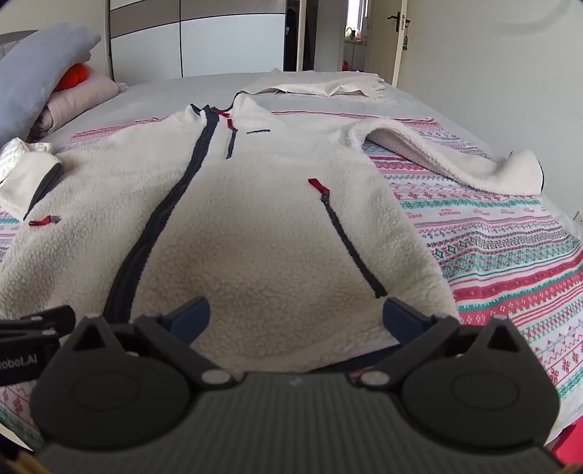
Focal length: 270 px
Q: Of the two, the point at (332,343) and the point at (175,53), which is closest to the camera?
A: The point at (332,343)
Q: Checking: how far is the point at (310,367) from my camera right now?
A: 14.7 cm
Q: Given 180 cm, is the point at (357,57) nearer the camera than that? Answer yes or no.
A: No
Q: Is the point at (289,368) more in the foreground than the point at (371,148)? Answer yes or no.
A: Yes
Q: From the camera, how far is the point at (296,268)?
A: 22.1 cm
